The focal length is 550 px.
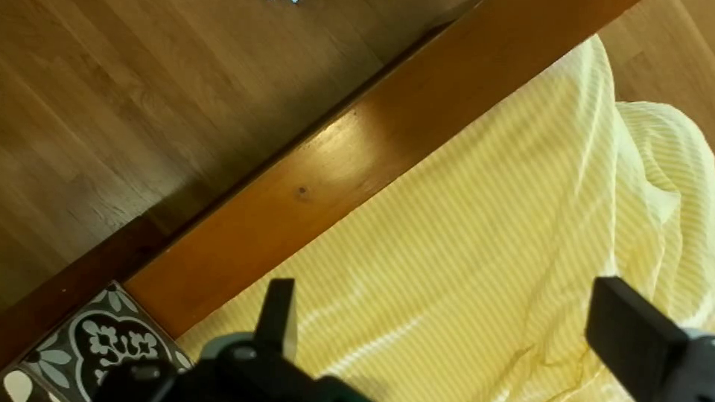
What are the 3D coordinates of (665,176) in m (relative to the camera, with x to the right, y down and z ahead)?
(0.310, -0.024, 0.562)

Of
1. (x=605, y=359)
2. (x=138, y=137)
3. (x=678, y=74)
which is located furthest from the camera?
(x=138, y=137)

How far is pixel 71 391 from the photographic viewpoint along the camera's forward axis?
34.1 centimetres

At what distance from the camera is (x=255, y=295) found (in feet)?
1.85

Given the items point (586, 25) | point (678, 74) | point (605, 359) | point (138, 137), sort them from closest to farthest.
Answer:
point (605, 359)
point (586, 25)
point (678, 74)
point (138, 137)

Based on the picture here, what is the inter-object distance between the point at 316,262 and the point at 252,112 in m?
0.91

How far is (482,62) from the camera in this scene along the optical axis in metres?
0.42

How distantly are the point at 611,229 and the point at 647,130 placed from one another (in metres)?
0.11

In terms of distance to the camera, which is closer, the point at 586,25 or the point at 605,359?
the point at 605,359

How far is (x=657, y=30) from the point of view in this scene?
4.026ft

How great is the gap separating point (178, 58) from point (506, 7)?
1.11 meters

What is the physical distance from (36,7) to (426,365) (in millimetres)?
1315

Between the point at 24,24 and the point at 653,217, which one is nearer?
the point at 653,217

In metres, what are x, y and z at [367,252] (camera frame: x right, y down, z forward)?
(0.010, 0.053, 0.549)

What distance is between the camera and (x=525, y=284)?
549 millimetres

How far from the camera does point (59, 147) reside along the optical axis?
144.4 centimetres

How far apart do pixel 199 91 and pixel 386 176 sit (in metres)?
1.07

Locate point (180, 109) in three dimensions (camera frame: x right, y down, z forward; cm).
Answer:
(-45.2, -23.2, 139.9)

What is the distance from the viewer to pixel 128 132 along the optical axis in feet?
4.67

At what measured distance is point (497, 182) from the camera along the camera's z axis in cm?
52.3

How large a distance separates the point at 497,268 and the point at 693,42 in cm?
99.3

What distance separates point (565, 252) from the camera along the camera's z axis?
535mm

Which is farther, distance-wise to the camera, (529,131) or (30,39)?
(30,39)
